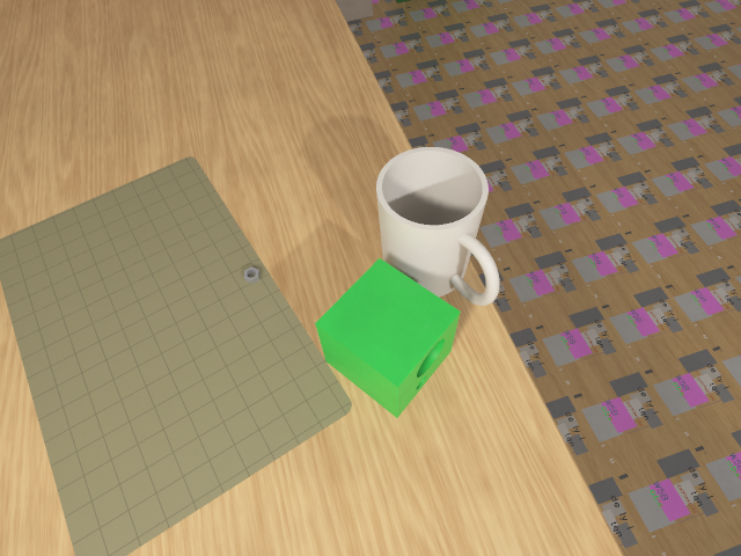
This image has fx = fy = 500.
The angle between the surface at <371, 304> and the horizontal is 0°.
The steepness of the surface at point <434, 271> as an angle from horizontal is 88°.
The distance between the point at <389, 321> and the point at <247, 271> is 16.3 cm.
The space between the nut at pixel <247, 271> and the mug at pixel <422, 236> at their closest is 11.2 cm.
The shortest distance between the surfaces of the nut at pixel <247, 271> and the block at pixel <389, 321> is 10.0 cm.
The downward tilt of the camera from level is 57°.
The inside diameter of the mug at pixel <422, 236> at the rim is 7.4 cm.
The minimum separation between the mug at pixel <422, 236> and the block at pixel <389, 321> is 1.6 cm.
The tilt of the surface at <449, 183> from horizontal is 88°.
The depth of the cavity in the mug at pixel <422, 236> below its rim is 9.8 cm.
